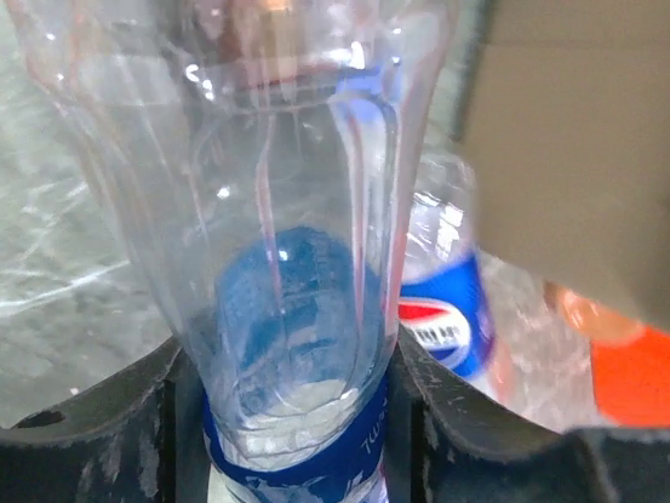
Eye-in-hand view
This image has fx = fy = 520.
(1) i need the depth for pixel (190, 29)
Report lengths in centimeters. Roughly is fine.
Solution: 18 cm
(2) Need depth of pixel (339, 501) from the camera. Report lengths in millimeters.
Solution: 120 mm
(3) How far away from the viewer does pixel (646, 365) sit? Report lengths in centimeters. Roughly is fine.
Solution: 48 cm
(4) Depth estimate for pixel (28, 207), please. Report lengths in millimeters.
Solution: 177 mm
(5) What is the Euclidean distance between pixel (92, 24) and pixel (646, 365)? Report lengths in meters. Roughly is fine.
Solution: 0.51 m
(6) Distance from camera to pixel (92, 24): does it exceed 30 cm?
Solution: no
